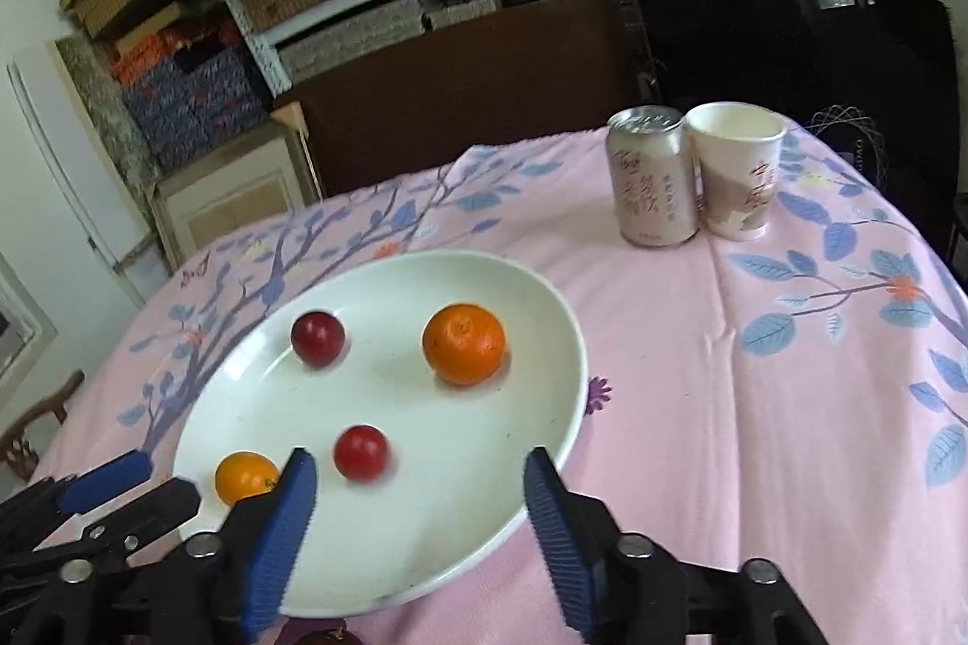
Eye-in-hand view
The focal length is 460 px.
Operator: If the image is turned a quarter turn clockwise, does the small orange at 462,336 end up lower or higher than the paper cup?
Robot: higher
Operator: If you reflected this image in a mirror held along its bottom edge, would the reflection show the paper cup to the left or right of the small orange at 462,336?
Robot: right
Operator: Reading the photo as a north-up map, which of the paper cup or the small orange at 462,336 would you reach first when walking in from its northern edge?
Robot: the paper cup
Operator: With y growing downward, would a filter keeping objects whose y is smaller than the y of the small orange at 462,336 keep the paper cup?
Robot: yes
